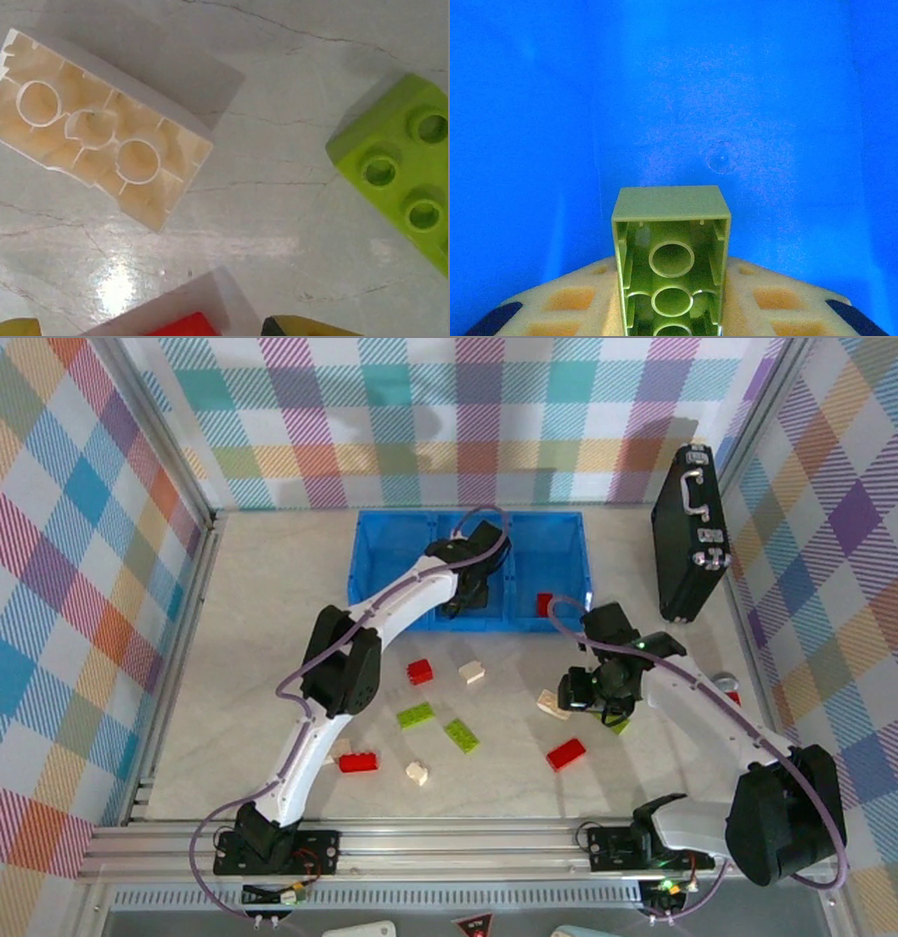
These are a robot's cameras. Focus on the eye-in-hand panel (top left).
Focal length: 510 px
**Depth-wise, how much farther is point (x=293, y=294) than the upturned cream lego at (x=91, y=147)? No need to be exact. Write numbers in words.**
three centimetres

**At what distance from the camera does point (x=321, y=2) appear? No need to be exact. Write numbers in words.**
fifteen centimetres

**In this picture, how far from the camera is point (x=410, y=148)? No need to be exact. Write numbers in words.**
fourteen centimetres

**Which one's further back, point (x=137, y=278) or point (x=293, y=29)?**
point (x=137, y=278)

